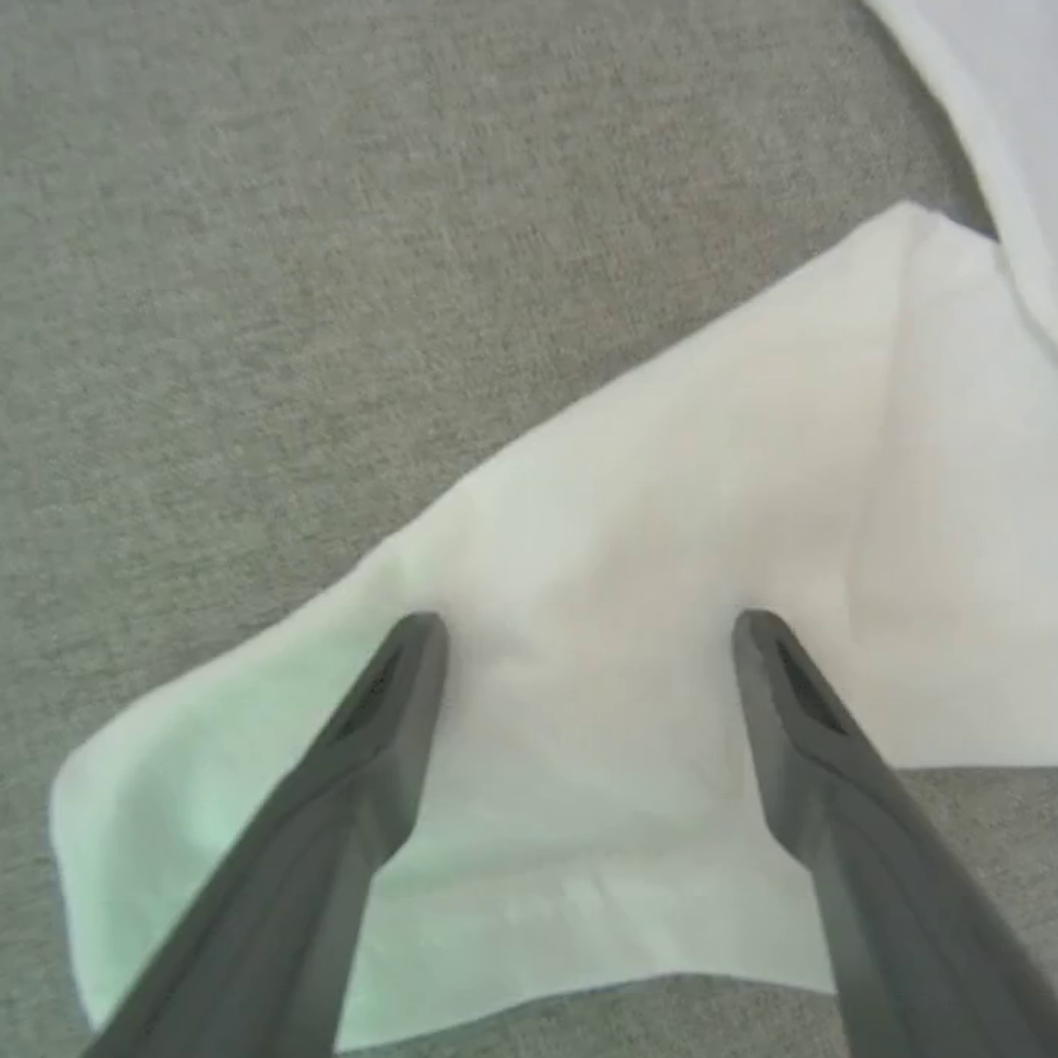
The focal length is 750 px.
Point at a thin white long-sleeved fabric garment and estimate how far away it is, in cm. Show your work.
Pixel: (855, 471)
Opposite edges: (475, 472), (740, 976)
Size in pixels = √((740 - 475)² + (976 - 472)²) = 569 px
Real size ≈ 8.5 cm
Distance from the camera = focal length × real size / size in pixels = 750 × 8.5 / 569 = 11.2 cm
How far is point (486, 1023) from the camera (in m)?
0.108
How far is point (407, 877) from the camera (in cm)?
10.7
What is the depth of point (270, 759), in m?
0.106
